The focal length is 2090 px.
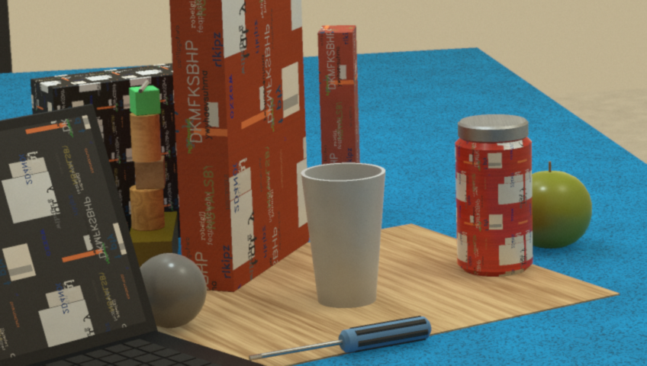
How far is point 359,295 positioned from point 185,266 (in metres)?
0.161

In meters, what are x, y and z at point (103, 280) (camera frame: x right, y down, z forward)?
(-0.178, 0.079, 1.686)

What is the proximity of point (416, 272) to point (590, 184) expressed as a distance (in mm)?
400

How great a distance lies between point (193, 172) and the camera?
184.4cm

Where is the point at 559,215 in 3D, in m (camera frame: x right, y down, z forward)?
(0.219, 0.030, 1.938)

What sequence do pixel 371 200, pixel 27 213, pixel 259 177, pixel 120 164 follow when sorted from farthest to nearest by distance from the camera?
pixel 120 164, pixel 259 177, pixel 371 200, pixel 27 213

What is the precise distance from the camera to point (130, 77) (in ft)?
6.615

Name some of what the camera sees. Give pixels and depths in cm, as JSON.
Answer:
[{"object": "cylinder", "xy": [146, 209], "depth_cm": 193.5}, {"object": "box", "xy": [339, 94], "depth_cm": 210.5}]

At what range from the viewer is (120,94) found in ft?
6.584

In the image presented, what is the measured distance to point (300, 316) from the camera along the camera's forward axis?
1777 millimetres

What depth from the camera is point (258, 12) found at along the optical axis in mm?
1876

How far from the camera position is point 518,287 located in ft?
6.042

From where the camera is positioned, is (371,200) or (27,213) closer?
(27,213)

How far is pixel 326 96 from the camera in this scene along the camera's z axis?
2107 millimetres

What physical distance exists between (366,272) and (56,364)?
306 mm

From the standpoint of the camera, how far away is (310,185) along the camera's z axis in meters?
1.775

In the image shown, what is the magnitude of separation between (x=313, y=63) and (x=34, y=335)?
147.7cm

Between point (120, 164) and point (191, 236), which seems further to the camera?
point (120, 164)
